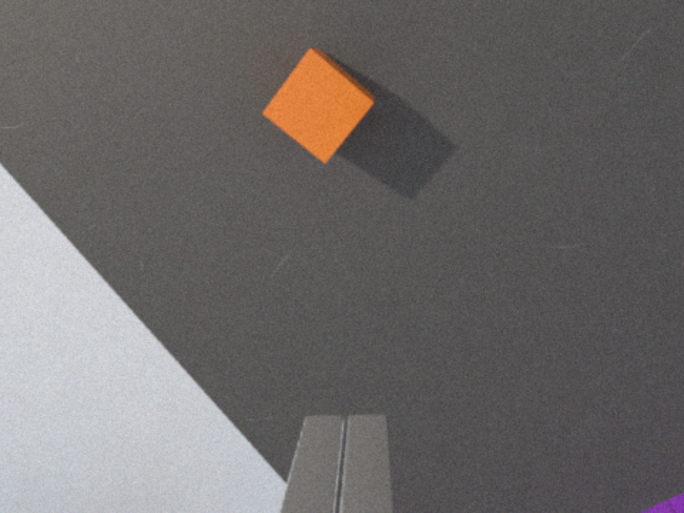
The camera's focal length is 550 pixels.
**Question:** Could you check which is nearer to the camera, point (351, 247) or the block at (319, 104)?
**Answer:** the block at (319, 104)

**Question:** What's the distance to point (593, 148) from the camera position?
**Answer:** about 25.7 centimeters

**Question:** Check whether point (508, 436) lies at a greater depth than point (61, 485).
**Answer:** nope

